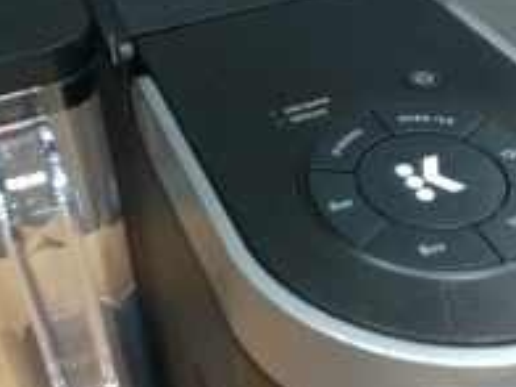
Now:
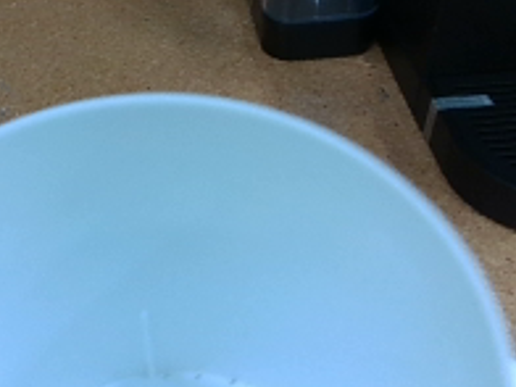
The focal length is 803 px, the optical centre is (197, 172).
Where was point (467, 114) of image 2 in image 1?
out of view
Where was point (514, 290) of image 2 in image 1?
out of view
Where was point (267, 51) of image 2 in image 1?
out of view
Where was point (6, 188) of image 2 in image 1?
out of view
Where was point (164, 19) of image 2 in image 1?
out of view
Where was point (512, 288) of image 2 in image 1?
out of view
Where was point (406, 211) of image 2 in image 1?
out of view
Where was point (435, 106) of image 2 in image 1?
out of view
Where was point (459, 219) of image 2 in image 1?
out of view
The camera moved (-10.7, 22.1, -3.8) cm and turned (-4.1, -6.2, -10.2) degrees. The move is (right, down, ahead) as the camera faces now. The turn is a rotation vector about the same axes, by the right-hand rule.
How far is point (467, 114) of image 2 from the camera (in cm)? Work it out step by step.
Match in image 1: out of view, so can't triangulate
Depth ≈ 45.0 cm
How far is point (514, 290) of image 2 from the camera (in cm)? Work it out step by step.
Match in image 1: out of view, so can't triangulate
Depth ≈ 40.0 cm
